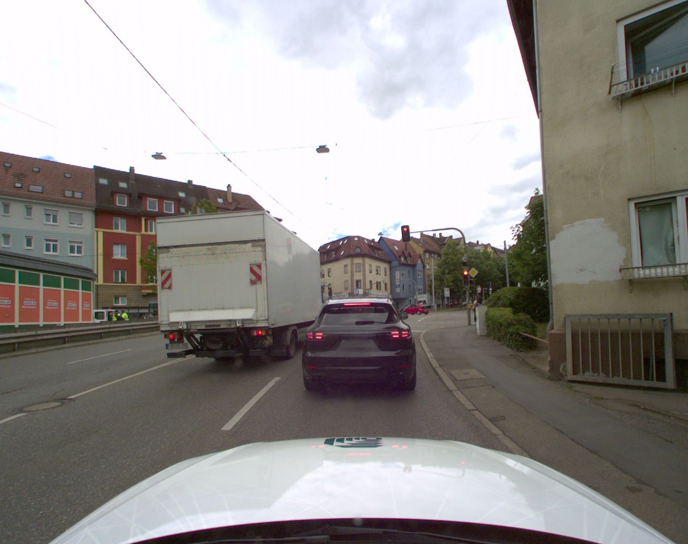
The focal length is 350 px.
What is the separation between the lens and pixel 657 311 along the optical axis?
17.9ft

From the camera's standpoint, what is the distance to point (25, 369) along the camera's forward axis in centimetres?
926

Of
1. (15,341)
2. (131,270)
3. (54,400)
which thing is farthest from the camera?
(131,270)

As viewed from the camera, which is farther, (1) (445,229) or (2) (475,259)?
(2) (475,259)

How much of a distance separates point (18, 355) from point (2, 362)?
1335 millimetres

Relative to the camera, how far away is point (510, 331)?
8656 mm

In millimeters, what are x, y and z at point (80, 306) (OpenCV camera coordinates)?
(-13382, 1772, 18124)

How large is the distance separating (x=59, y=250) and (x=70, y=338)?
113ft

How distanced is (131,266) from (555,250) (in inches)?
1962

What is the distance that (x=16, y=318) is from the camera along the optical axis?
1445 cm

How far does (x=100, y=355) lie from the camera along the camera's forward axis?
11549 mm

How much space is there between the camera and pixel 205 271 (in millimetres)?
7604

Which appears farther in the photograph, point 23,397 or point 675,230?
point 23,397

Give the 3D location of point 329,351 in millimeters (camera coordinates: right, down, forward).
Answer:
(-243, 1279, 5675)

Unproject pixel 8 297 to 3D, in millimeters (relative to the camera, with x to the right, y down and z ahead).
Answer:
(-13314, 1060, 14213)

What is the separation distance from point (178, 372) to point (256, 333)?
6.47ft

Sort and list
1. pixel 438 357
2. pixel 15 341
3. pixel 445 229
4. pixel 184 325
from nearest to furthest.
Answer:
1. pixel 184 325
2. pixel 438 357
3. pixel 15 341
4. pixel 445 229

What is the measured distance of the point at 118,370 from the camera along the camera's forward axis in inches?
333

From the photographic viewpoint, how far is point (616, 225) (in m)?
5.88

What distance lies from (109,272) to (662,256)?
51.3m

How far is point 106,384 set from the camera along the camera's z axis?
6848 mm

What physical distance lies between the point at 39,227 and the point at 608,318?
172 feet
